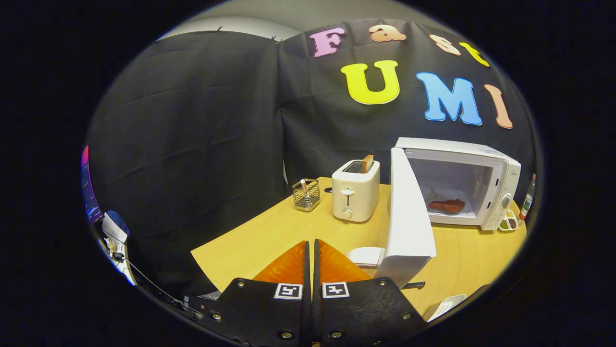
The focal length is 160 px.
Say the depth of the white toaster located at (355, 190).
40.9 cm
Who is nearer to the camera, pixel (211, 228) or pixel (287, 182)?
Pixel (211, 228)
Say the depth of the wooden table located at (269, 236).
43.6 cm
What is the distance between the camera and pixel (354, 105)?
72.8 cm
